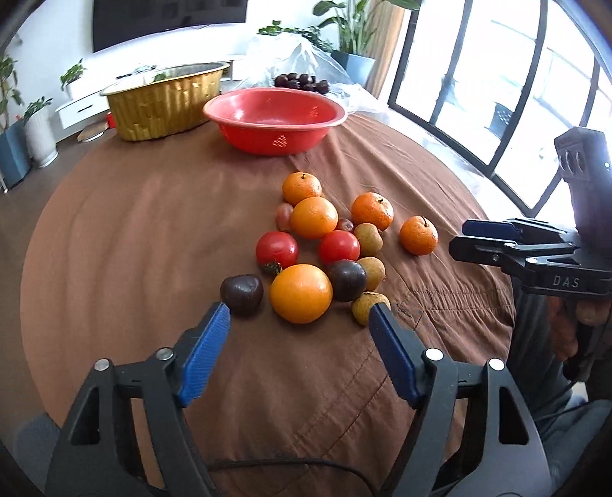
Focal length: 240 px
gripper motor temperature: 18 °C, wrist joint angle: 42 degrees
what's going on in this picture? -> a gripper with blue-lined fingers is reaching over a round table with a brown cover, where oranges, tomatoes and other round produce are grouped near a red basin and a gold-colored pot.
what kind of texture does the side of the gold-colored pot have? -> it has a shiny, dimpled and ridged surface.
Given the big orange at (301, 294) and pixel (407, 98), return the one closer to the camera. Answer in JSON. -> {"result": "big orange at (301, 294)"}
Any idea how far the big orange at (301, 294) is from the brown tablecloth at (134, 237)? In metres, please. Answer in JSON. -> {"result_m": 0.16}
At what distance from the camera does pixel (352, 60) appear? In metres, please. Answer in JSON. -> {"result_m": 1.60}
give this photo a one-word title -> fruit
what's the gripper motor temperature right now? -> the gripper motor is at 18 °C.
